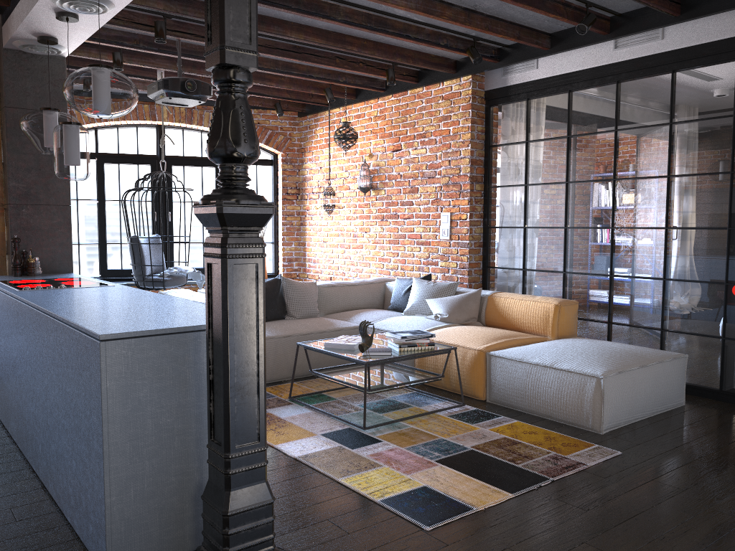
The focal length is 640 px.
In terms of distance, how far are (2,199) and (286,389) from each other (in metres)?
2.45

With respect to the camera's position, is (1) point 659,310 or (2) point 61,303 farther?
(1) point 659,310

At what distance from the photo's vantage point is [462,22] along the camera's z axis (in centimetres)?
445

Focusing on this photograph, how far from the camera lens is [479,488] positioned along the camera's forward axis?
9.49 ft

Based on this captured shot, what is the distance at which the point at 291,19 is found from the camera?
4725 mm

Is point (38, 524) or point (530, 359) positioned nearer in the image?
point (38, 524)

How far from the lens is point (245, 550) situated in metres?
2.05

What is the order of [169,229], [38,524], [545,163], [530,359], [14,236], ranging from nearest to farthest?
1. [38,524]
2. [530,359]
3. [14,236]
4. [545,163]
5. [169,229]

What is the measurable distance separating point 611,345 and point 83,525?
334cm

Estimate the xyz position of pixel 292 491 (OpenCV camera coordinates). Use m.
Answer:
(-0.34, 0.96, 2.87)

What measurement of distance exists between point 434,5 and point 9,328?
10.8 ft

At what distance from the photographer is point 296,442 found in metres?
3.50

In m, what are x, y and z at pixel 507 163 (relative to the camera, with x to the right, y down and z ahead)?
(1.27, -1.06, 5.77)

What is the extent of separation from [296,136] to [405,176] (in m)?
2.16

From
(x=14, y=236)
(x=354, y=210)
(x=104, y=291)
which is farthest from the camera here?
(x=354, y=210)

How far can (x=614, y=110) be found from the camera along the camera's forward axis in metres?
4.92

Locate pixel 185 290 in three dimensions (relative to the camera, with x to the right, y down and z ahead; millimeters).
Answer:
(-1487, 92, 5201)

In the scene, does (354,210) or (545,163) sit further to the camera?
(354,210)

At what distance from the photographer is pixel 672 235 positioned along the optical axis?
4.62 metres

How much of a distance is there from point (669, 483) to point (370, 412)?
1772mm

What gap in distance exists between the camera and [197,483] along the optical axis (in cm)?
231

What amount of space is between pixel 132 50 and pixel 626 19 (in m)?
4.05

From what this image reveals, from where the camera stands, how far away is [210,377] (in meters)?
2.08
